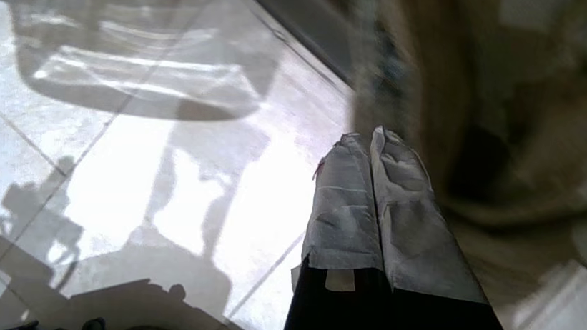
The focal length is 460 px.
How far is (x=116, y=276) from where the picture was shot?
2.445 feet

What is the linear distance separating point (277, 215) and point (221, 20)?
0.307m

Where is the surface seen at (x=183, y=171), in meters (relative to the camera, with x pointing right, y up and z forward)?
(-0.167, -0.010, 0.720)

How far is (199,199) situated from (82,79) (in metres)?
0.268

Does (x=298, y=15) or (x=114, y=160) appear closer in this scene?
(x=298, y=15)

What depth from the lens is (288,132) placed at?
68.9 centimetres

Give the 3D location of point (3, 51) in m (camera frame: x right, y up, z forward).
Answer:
(-0.466, 0.184, 0.774)

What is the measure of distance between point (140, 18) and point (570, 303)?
2.512 ft

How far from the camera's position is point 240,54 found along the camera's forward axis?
0.701m

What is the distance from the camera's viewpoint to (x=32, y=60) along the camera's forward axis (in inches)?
30.12

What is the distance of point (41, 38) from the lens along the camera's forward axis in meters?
0.761

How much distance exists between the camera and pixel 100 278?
75.0cm

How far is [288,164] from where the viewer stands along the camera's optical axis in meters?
0.690

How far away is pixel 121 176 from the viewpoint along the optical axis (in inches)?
29.13

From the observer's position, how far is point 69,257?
76.0 centimetres

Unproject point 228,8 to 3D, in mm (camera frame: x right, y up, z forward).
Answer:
(-97, 236, 703)

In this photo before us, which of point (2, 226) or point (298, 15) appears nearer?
point (298, 15)

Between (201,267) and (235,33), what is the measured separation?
1.180 feet

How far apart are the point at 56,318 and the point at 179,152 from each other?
338 millimetres

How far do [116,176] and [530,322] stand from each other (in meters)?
0.656
